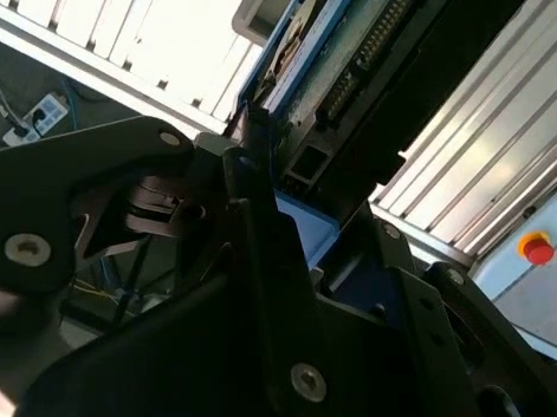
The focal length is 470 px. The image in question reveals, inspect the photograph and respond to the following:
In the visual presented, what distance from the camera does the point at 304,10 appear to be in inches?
7.24

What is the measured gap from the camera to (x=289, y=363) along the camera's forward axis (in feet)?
0.23

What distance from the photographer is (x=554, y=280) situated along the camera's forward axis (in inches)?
22.88

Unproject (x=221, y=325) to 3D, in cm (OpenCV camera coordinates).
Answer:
(-1.0, 1.9, 7.9)

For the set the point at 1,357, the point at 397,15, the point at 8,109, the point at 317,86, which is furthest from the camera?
the point at 8,109

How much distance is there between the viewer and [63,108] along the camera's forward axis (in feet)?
4.43

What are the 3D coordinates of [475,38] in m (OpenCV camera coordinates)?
(0.046, -0.040, 0.109)

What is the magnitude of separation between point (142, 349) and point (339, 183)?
3.03 inches

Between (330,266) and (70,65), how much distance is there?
1.415 ft

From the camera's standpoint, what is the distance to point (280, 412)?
63 mm

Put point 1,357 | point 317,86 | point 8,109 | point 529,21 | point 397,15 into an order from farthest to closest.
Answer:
1. point 8,109
2. point 529,21
3. point 317,86
4. point 397,15
5. point 1,357

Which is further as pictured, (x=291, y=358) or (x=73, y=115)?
(x=73, y=115)

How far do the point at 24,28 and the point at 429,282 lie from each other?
476 mm

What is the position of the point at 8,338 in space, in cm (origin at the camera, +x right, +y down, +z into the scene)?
(-3.9, 1.9, 6.7)

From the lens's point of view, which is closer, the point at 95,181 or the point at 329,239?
the point at 95,181

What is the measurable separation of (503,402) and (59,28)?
0.49 metres

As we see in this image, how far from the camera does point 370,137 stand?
0.12 m

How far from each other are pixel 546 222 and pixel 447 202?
0.11m

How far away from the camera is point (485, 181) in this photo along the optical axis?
0.55m

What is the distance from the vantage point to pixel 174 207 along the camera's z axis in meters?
0.11

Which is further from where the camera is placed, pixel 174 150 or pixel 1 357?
pixel 174 150

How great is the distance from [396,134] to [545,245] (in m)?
0.49

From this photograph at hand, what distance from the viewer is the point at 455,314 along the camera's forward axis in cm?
11.8
